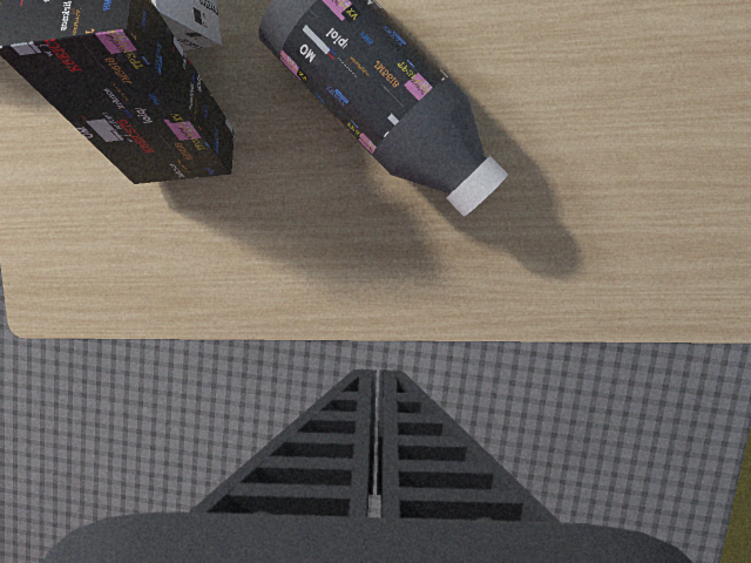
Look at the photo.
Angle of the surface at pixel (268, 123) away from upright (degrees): 90
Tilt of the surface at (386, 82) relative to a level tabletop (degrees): 7
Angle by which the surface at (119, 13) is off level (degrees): 30
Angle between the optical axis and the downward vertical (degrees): 12
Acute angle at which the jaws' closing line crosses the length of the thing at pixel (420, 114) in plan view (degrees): 44
